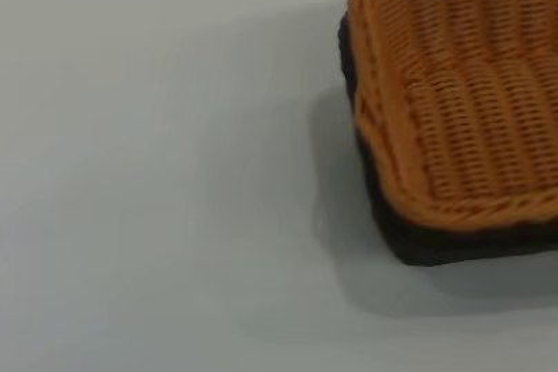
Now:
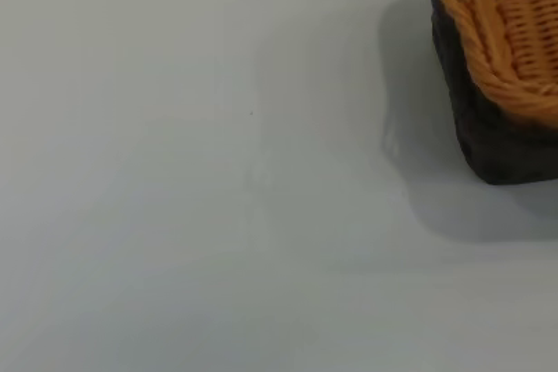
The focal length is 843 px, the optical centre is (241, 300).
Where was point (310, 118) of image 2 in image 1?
[247, 206]
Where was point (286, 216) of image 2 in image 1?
[226, 302]
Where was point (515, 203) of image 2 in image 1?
[429, 288]
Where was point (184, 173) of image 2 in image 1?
[133, 261]
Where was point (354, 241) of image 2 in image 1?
[287, 325]
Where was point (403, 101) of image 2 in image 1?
[331, 190]
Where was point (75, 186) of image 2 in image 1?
[32, 275]
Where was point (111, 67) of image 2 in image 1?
[63, 157]
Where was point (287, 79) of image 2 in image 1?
[227, 168]
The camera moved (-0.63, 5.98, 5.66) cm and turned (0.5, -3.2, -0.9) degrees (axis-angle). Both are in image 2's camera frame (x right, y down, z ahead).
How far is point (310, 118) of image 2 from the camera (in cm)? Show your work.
Same point in image 1: (247, 206)
Lens distortion: small
Without the rotation = (247, 206) rotated by (-0.5, 3.2, 0.9) degrees = (296, 214)
Disparity in y = 214 - 118 = 96 px
Pixels from centre = 214 - 300 = -86 px
Depth = (focal length * move down - pixels from centre * move ahead) / disparity = (843 * 5.98 - (-86) * 5.66) / 96 = (5041.14 - (-486.76)) / 96 = 5527.9 / 96 = 57.6 cm
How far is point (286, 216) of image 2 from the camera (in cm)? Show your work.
Same point in image 1: (226, 302)
Lens distortion: small
Without the rotation = (226, 302) rotated by (-0.5, 3.2, 0.9) degrees = (273, 309)
Disparity in y = 309 - 216 = 93 px
Pixels from centre = 309 - 300 = 9 px
Depth = (focal length * move down - pixels from centre * move ahead) / disparity = (843 * 5.98 - 9 * 5.66) / 93 = (5041.14 - 50.94) / 93 = 4990.2 / 93 = 53.7 cm
